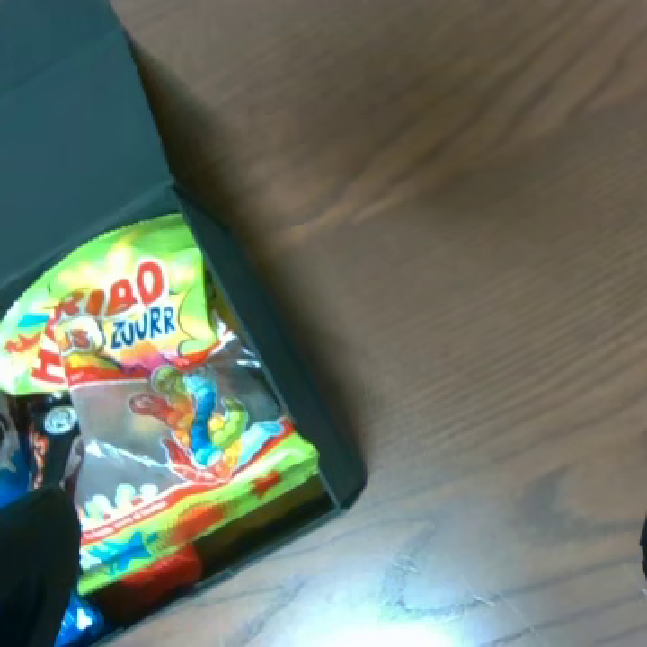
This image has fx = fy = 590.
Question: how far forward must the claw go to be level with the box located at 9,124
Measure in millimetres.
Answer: 325

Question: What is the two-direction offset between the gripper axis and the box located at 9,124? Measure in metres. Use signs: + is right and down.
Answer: (-0.230, -0.031)

